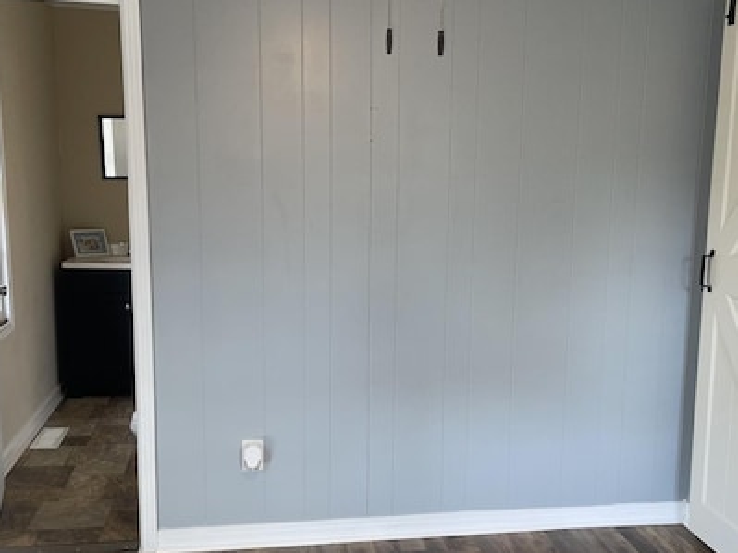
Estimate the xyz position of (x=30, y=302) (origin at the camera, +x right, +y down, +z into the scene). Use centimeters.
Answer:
(-185, 15, 474)

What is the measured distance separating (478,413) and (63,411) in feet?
9.26

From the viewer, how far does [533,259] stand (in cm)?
331

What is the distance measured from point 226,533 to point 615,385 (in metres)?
1.66

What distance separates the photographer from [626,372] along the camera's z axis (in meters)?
3.44

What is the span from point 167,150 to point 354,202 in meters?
0.69

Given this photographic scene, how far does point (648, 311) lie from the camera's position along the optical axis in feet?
11.2

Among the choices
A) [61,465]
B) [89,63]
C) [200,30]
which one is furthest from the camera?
[89,63]

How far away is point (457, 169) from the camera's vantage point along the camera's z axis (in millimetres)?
3229

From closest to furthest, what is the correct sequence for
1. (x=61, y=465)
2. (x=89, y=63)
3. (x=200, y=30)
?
(x=200, y=30)
(x=61, y=465)
(x=89, y=63)

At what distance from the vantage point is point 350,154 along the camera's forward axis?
10.4 feet

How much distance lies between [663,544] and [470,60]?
2.04 metres

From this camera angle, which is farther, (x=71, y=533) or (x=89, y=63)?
(x=89, y=63)

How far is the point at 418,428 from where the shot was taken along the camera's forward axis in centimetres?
334

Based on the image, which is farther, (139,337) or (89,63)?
(89,63)

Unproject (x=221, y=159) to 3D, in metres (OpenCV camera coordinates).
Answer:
(-0.53, -0.41, 3.10)

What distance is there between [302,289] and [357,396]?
1.55 feet

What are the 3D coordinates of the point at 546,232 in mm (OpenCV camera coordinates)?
(692, -171, 3305)

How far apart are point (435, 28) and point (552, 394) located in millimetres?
1486

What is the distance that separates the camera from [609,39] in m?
3.25

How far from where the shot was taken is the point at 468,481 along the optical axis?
340 cm

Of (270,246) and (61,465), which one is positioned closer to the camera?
(270,246)

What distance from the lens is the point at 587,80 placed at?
3261 millimetres
